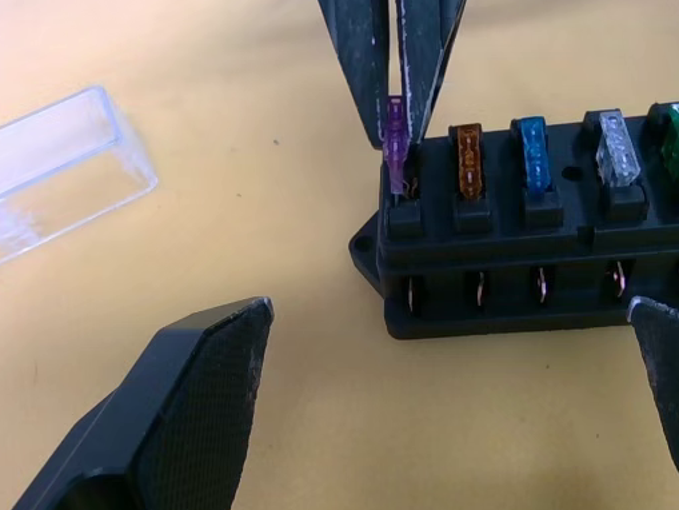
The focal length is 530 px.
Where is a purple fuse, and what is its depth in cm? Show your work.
Pixel: (398, 147)
Edge pixels: (396, 95), (396, 194)
Size in the image = 194 - 95 = 99 px
Real size ≈ 2.0 cm
Distance from the camera = focal length × real size / size in the image = 530 × 2.0 / 99 = 10.7 cm
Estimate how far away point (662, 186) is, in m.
0.114
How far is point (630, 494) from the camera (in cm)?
9.9
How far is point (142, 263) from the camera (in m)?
0.159
